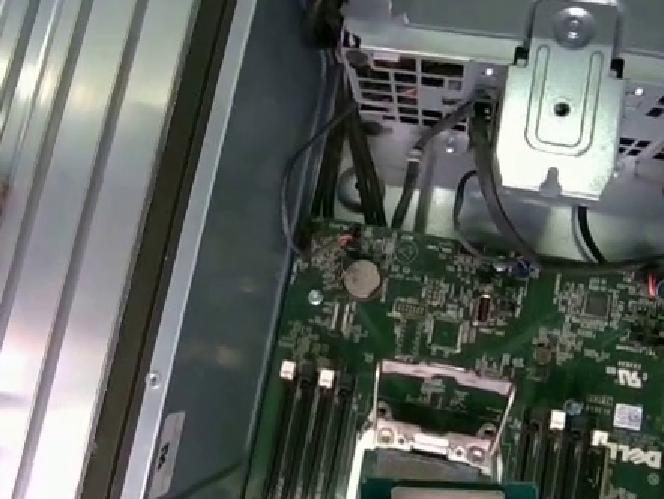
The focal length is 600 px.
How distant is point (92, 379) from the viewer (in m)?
0.291

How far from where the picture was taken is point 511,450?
0.294m

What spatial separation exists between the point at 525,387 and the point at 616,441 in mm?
52

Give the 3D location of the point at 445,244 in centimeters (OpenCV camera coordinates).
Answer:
(5.9, -0.3, 31.0)

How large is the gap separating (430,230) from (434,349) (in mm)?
62

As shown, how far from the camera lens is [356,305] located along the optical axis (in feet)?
1.017

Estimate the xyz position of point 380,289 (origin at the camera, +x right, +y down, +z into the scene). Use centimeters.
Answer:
(2.6, 2.1, 30.9)

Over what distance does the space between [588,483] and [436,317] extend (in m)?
0.111

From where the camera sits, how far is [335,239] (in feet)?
1.031

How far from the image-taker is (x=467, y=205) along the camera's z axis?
12.38 inches

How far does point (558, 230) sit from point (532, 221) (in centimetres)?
1.4

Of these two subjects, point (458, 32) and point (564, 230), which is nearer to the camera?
point (458, 32)

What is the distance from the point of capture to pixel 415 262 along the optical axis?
0.310m

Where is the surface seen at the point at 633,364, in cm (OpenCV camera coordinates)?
(15.3, 5.8, 29.4)

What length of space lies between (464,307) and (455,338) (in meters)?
0.017

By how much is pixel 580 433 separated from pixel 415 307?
104 mm

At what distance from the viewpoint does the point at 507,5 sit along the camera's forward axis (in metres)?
0.237

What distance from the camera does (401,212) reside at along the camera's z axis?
12.49 inches

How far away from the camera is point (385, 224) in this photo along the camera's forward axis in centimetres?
31.7
